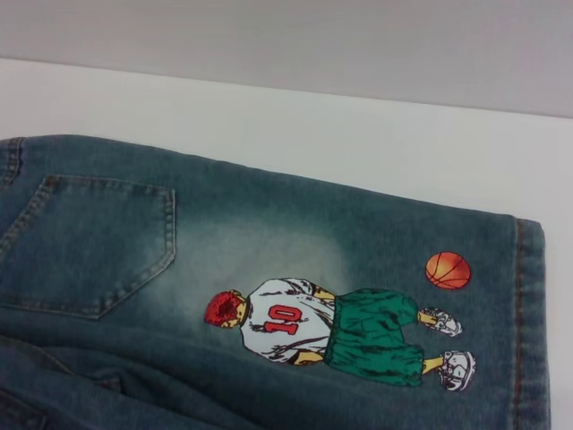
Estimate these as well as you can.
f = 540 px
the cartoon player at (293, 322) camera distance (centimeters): 34.0
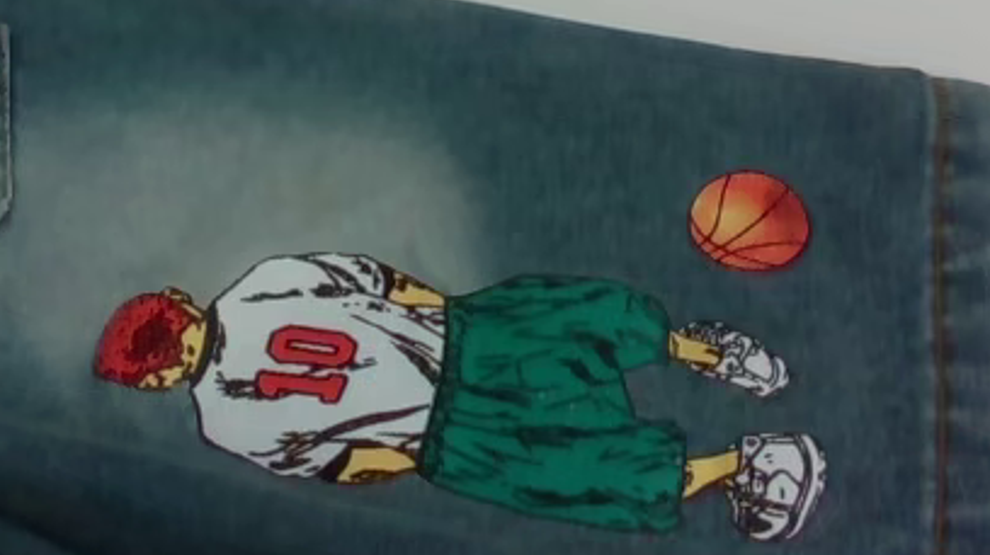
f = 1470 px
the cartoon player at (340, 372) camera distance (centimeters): 34.0
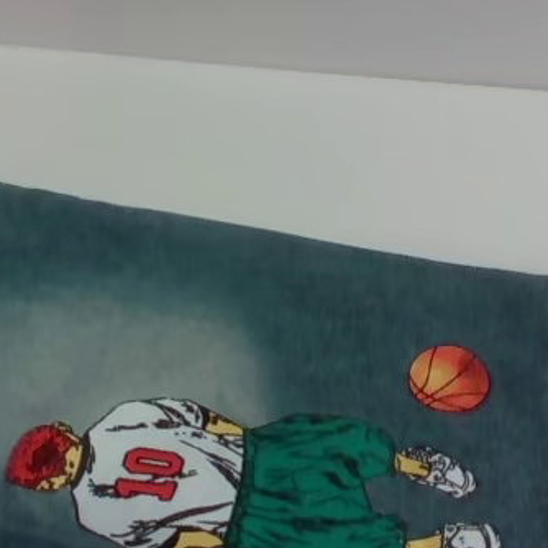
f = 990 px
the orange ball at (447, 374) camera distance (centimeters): 35.1
